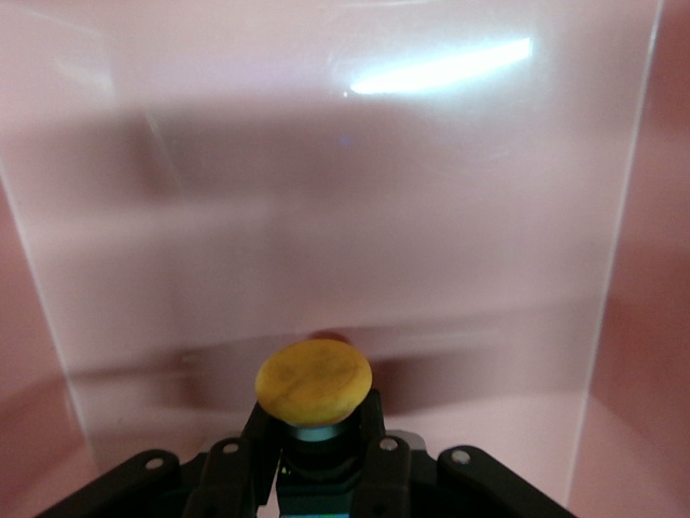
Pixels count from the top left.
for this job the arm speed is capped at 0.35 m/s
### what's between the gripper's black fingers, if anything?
a round yellow pad-like piece

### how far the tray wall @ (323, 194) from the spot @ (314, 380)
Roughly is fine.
~6 cm

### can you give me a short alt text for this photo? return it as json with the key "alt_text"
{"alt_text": "a black gripper with a round yellow tip facing the shiny inside of a pinkish container"}

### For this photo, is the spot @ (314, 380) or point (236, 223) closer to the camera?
the spot @ (314, 380)

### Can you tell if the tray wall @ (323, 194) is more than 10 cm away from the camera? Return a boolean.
true

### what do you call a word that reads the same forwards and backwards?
a palindrome

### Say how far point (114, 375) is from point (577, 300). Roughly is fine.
~20 cm

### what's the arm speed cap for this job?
the arm speed is capped at 0.35 m/s.

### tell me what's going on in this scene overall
a black gripper points into a glossy, pale pink container that looks otherwise empty. a round yellow piece sits in the middle of the gripper, at the bottom of the view. a bright light reflects off the shiny surface, along with some soft darker shadows.

